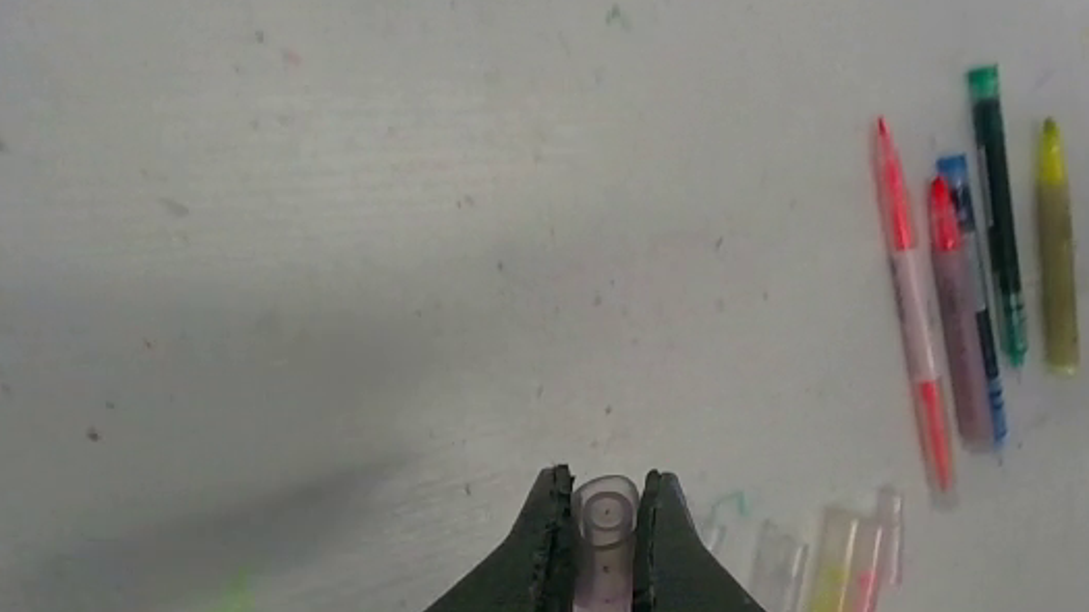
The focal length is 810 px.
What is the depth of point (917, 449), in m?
0.298
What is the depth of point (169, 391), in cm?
17.0
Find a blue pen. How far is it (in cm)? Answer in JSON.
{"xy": [951, 167], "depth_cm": 28.7}
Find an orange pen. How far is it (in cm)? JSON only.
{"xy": [886, 167], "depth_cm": 27.2}
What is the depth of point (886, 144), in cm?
27.0
